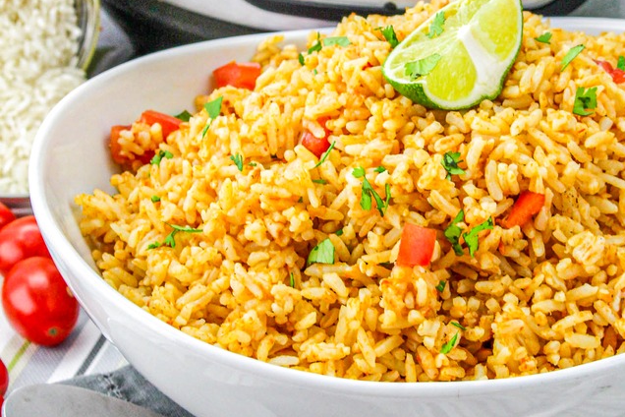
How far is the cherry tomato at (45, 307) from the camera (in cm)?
62.0
